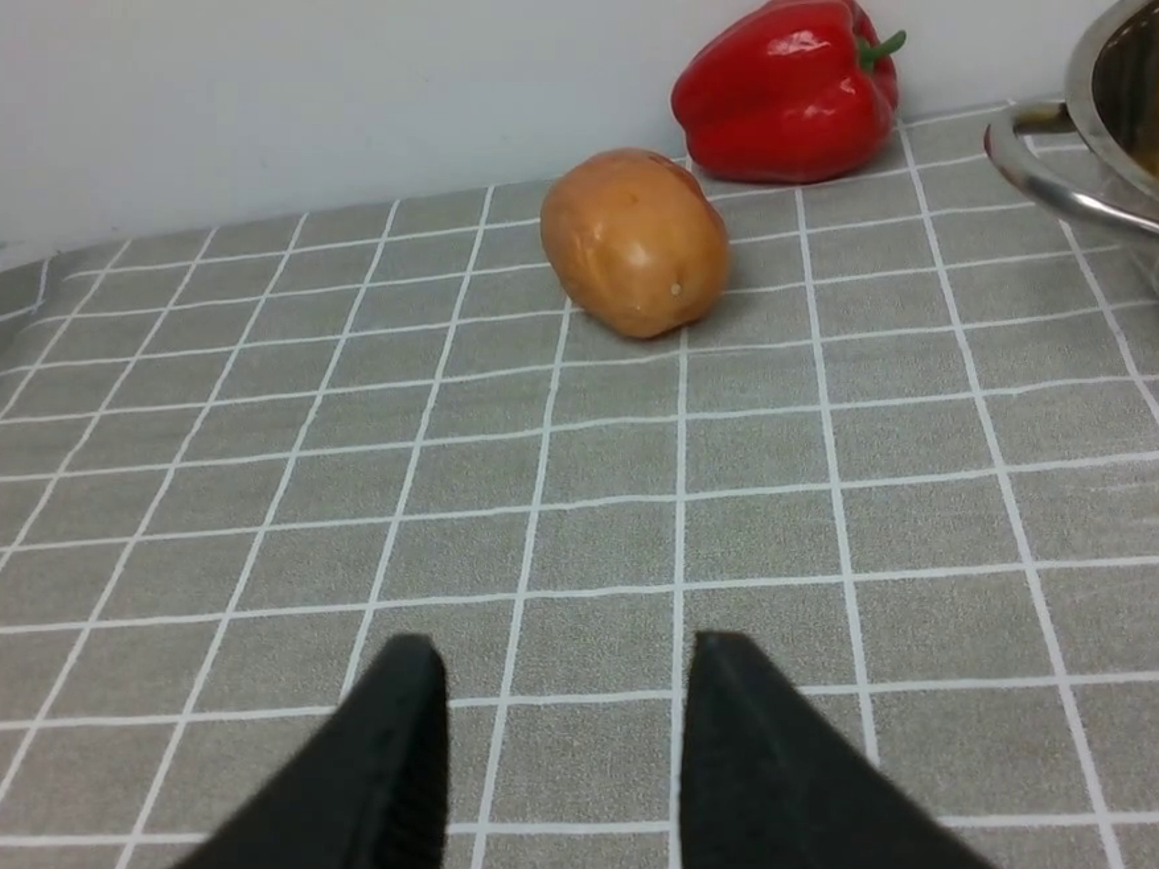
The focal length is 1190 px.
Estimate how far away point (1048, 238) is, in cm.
43.5
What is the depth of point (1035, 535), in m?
0.33
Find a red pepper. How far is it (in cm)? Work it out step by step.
Pixel: (783, 101)
Endpoints: (674, 85), (896, 85)
Span in pixels = 896 - 674 = 222 px
Real span ~ 8.9 cm
Distance = focal length * real span / span in pixels = 1190 * 8.9 / 222 = 47.7 cm
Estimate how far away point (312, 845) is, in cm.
7.7
